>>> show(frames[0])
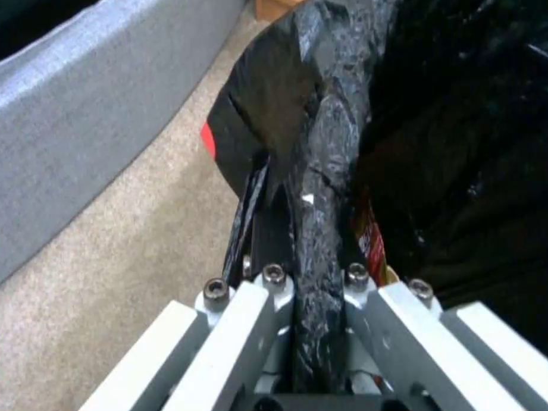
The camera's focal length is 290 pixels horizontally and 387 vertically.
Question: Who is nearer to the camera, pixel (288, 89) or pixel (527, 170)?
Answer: pixel (288, 89)

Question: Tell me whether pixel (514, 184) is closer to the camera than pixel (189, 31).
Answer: yes

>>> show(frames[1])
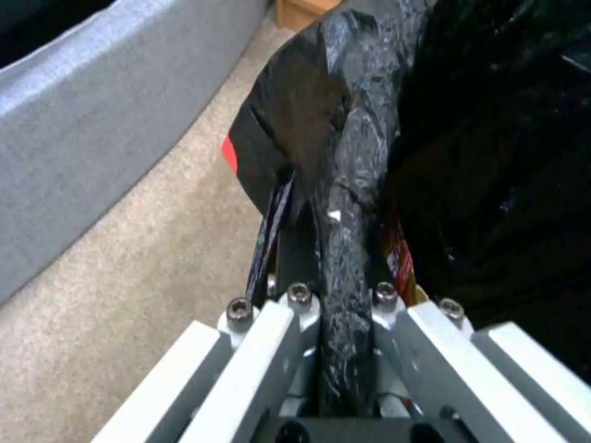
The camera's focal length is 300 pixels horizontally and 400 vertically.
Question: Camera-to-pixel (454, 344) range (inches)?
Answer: 2.9 in

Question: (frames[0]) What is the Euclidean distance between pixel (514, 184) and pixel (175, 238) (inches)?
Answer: 16.0 in

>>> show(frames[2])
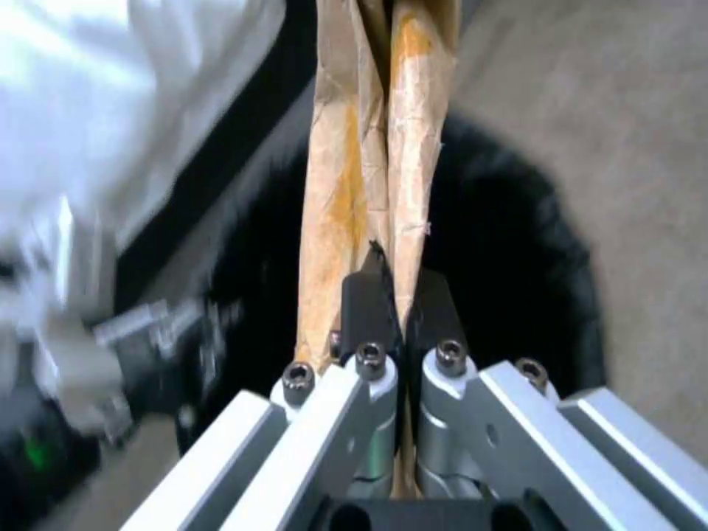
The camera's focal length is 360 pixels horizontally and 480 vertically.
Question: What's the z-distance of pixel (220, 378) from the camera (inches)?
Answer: 9.5 in

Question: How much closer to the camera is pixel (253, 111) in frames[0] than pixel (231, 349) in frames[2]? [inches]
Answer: 3.7 in

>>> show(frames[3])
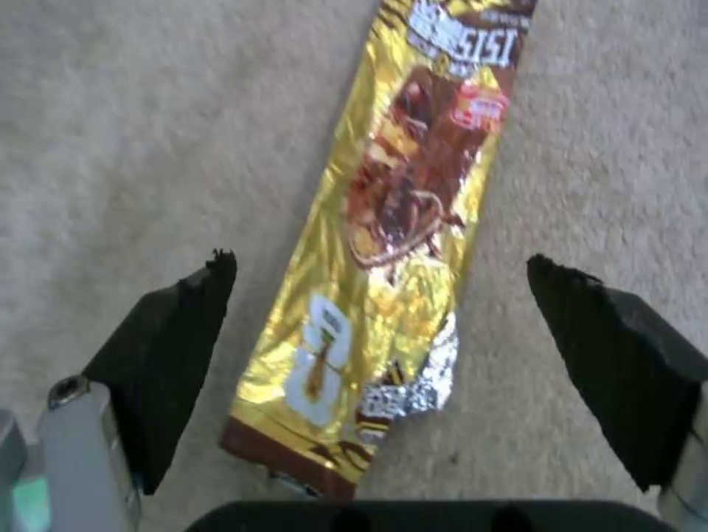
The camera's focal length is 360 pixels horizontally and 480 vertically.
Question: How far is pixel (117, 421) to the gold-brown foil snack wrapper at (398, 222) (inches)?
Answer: 4.3 in

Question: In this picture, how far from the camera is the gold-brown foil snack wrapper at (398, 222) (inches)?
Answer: 5.9 in

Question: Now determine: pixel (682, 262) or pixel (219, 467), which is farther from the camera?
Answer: pixel (682, 262)

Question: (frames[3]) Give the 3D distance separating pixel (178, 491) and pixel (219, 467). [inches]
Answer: 0.6 in

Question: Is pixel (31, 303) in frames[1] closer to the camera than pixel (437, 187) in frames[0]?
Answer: no

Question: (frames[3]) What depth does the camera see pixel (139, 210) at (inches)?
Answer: 5.9 in

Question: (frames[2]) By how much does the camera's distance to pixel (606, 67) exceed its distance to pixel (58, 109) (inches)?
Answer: 10.9 in

